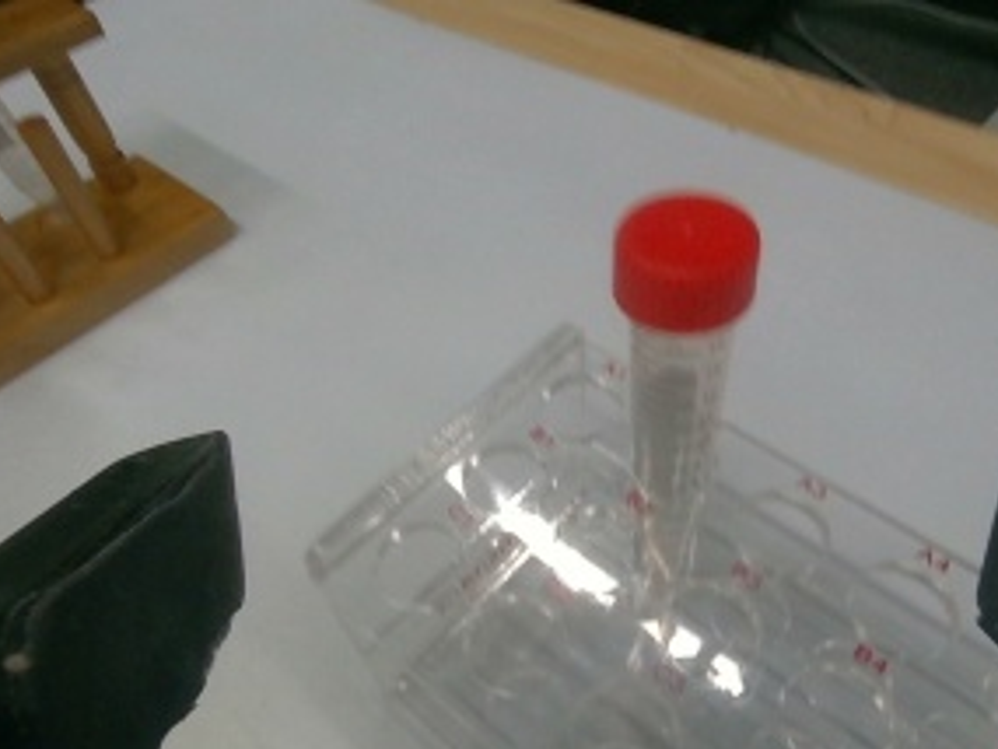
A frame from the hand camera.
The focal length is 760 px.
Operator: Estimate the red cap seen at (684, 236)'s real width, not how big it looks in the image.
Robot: About 1.9 cm.
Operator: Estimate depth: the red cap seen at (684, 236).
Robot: Roughly 10.7 cm from the viewpoint.
